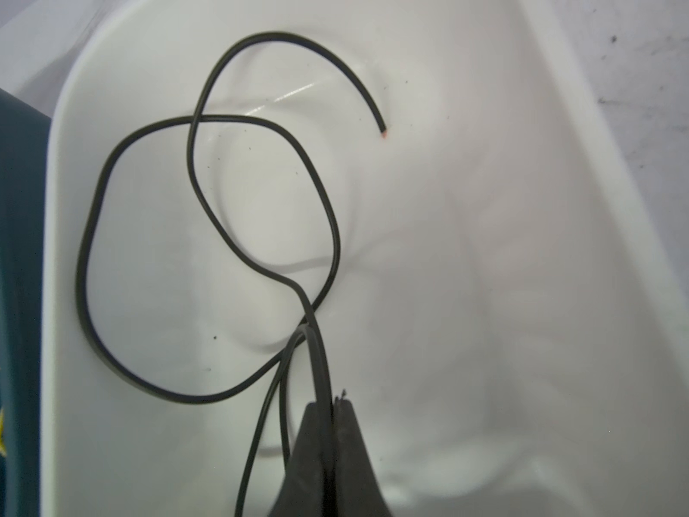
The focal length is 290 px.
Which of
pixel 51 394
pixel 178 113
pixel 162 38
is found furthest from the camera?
pixel 178 113

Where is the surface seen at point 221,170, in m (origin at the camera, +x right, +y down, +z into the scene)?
(-0.066, -0.044, 0.150)

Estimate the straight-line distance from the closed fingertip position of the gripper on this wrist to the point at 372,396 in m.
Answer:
0.04

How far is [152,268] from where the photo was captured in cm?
12.6

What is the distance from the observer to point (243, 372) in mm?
139

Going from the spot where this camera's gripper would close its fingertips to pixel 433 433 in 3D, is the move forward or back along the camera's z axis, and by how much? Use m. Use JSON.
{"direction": "forward", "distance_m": 0.025}

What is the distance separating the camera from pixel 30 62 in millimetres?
216

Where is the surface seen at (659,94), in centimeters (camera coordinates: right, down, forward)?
(12.3, -6.0, 12.0)

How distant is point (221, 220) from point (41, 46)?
242mm

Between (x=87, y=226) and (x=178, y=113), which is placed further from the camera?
(x=178, y=113)

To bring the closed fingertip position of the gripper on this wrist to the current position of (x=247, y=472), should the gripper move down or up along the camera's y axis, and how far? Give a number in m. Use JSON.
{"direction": "down", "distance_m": 0.044}

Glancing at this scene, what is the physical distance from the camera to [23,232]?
110 mm

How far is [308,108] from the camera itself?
0.463ft

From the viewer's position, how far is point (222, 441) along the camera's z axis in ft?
0.44

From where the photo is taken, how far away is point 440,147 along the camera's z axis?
0.13m

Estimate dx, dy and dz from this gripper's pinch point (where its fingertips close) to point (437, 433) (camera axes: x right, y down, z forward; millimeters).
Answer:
(44, 17, 24)

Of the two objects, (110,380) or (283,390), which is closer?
(110,380)

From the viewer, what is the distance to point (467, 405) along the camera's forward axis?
11.8 centimetres

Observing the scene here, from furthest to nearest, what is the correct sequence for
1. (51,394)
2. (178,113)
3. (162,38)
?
(178,113), (162,38), (51,394)

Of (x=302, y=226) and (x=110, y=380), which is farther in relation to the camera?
(x=302, y=226)

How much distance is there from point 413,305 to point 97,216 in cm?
13.2

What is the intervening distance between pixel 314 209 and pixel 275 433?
0.10 meters

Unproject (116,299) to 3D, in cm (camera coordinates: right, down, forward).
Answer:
(-9.0, 1.5, 10.9)

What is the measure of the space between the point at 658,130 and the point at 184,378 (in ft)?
0.72

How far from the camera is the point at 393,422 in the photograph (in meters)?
0.12

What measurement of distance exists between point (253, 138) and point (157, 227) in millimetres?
63

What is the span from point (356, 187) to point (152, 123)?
0.10 meters
